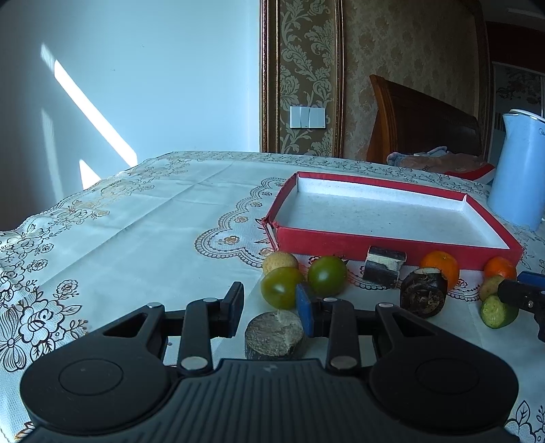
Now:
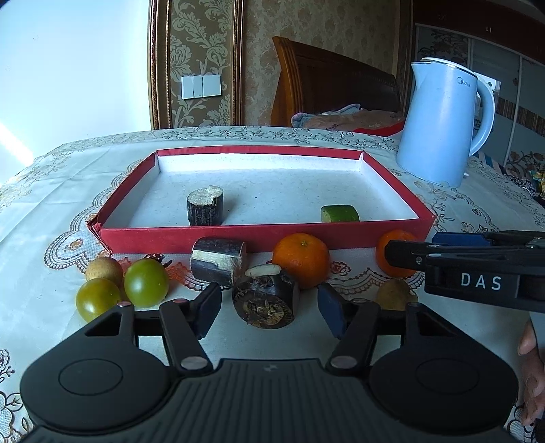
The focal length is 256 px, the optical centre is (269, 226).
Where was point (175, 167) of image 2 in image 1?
[313, 189]
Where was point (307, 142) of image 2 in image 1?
[416, 182]
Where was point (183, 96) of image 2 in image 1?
[291, 125]
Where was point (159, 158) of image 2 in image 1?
[299, 179]
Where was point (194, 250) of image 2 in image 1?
[369, 254]
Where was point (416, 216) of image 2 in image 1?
[510, 249]
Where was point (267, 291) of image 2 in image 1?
[432, 284]
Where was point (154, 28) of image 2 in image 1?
[265, 55]
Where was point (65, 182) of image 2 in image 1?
[195, 185]
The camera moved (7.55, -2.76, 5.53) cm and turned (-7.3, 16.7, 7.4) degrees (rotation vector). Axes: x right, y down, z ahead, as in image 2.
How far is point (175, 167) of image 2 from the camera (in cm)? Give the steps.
Same point in image 1: (313, 189)
Lens distortion: too large to triangulate
Depth by eye ≈ 34.4 cm
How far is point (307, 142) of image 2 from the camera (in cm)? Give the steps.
Same point in image 1: (416, 182)
Lens distortion: too large to triangulate
Depth by eye ≈ 50.4 cm
